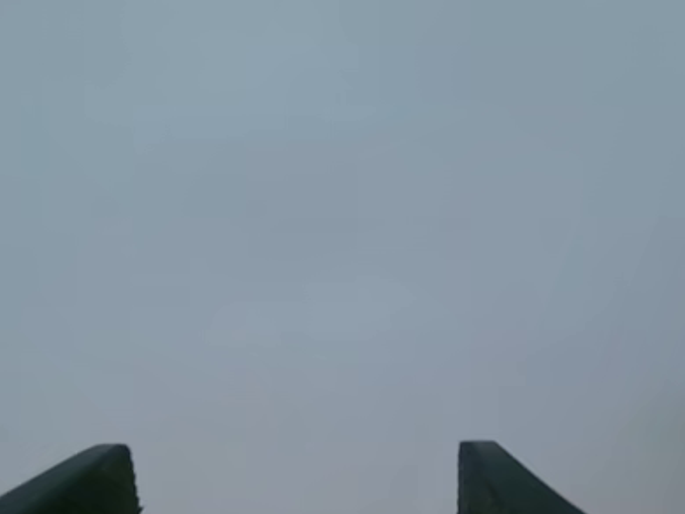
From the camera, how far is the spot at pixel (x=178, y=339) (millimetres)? 275
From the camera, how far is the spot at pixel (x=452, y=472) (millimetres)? 321
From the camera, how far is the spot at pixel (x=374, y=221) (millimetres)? 238
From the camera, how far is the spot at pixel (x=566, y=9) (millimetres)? 193
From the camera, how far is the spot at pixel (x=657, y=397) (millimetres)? 282
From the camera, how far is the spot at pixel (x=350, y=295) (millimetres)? 256
